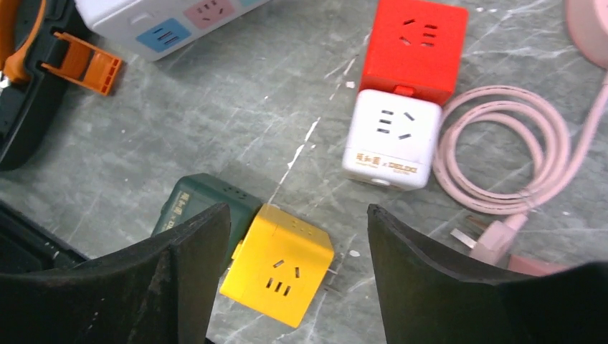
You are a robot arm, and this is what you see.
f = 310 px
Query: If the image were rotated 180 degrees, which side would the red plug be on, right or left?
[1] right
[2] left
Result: [2] left
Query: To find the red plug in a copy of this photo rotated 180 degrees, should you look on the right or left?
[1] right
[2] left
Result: [2] left
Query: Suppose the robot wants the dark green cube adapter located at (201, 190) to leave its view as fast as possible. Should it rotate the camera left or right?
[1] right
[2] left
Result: [1] right
